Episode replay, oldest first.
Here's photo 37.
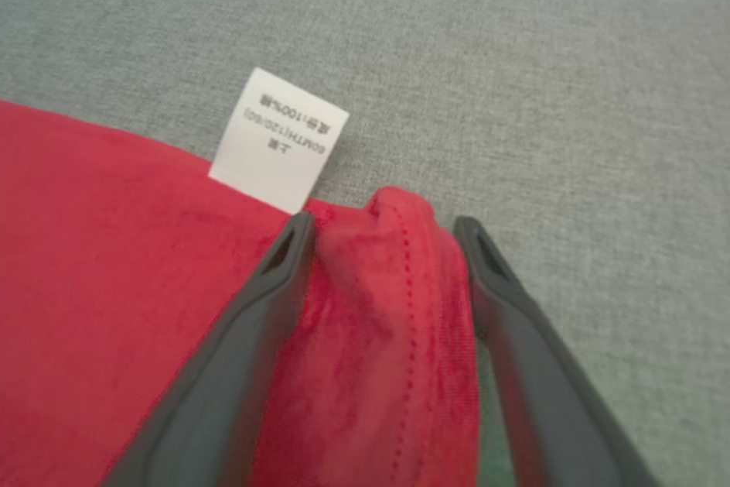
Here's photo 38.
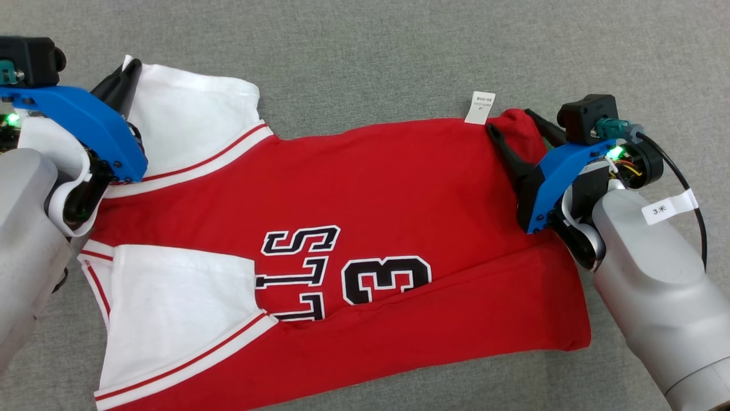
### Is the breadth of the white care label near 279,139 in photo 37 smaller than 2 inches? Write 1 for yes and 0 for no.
1

